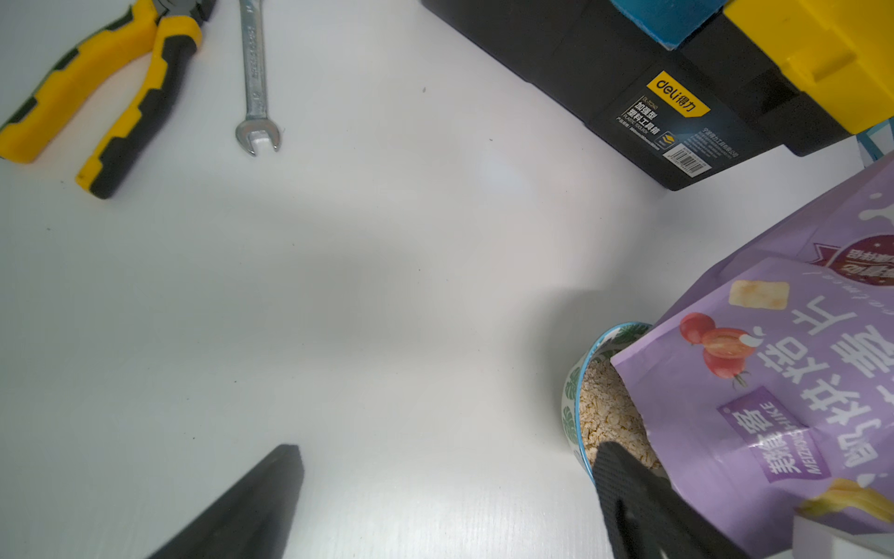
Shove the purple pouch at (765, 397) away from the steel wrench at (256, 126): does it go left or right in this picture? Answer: Right
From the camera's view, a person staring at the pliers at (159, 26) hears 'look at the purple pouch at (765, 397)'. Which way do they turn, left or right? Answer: Right
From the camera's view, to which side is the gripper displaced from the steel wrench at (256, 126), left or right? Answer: Right
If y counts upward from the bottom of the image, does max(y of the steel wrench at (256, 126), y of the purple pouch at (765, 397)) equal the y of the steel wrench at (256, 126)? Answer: Yes
